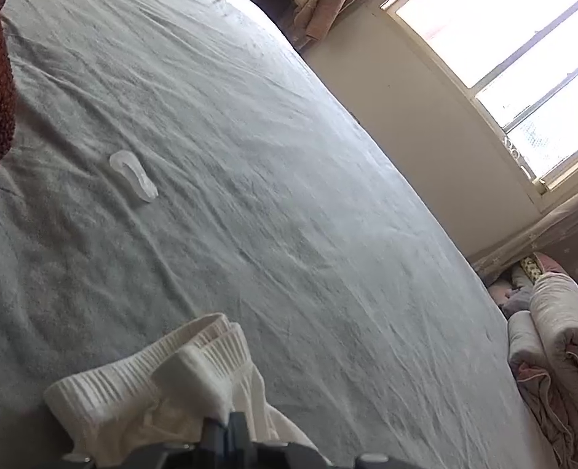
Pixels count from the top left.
Query: Let me know the depth of point 145,11. (in inches) Digits only.
Result: 25.7
Query: Pick the farther one: point 409,319 or point 463,441.
Result: point 409,319
Query: Guess how far point 364,240 is from the lens. (in inches) Digits only.
Result: 26.6
Query: How far is point 203,150 from where the picture was taken (inches)? Digits only.
Result: 17.3
Query: So how far is point 437,215 from point 145,11 (inches)? Digits only.
Result: 85.8
